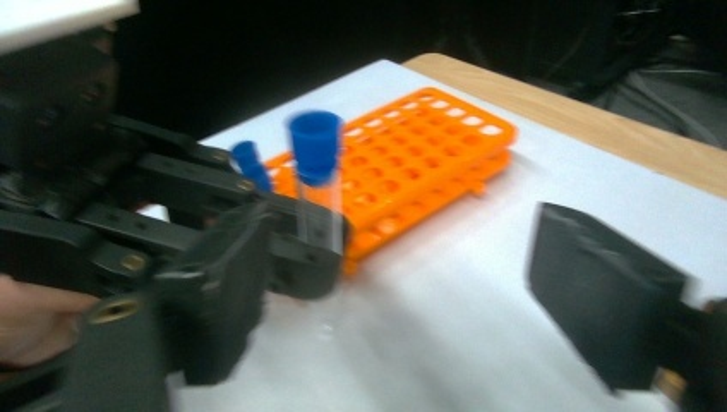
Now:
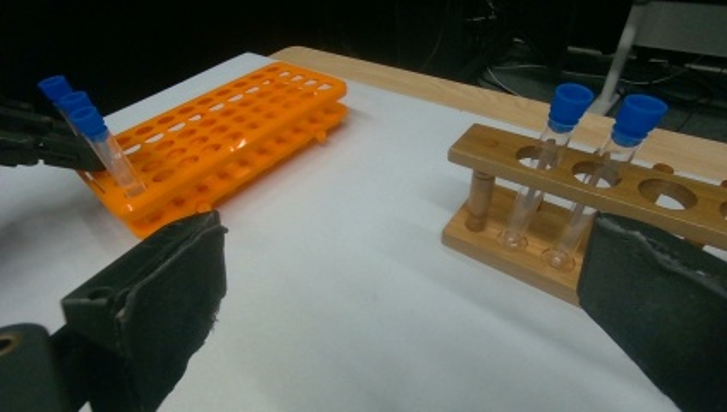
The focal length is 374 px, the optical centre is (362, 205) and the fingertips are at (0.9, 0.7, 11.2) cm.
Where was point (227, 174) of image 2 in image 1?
[375, 228]
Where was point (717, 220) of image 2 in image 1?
out of view
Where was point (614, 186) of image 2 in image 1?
out of view
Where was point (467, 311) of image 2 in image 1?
out of view
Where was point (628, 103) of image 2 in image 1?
out of view
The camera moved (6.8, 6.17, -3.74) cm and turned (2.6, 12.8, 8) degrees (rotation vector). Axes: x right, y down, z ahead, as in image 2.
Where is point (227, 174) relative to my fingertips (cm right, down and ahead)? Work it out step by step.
Match in image 1: (375, 228)
Lens distortion: small
With the camera's turn undone = (375, 228) rotated by (-2.6, -12.8, -8) degrees = (295, 249)
Disparity in y = 249 - 174 = 75 px
Pixels from centre = 249 - 205 = 44 px
Depth = (focal length * move down - pixels from centre * move ahead) / disparity = (374 * 6.17 - 44 * (-3.74)) / 75 = (2307.58 - (-164.56)) / 75 = 2472.14 / 75 = 33.0 cm
Right of the camera = (x - centre x) * depth / focal length = (227 - 362) * 33.0 / 374 = -11.9 cm
Down from the camera = (y - centre y) * depth / focal length = (174 - 205) * 33.0 / 374 = -2.7 cm
From the fingertips = (right, down, depth) - fingertips = (-11.9, -2.7, 33.0) - (0.9, 0.7, 11.2) = (-12.8, -3.4, 21.8) cm
Is that point where the fingertips would close? no
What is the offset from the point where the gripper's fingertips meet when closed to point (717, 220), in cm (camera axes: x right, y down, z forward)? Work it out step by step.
Match in image 1: out of view, so can't triangulate
Estimated depth ~ 16.0 cm
Right of the camera = (x - centre x) * depth / focal length = (717 - 362) * 16.0 / 374 = 15.2 cm
Down from the camera = (y - centre y) * depth / focal length = (220 - 205) * 16.0 / 374 = 0.6 cm
From the fingertips = (right, down, depth) - fingertips = (15.2, 0.6, 16.0) - (0.9, 0.7, 11.2) = (14.3, -0.1, 4.8) cm
Is that point where the fingertips would close? no
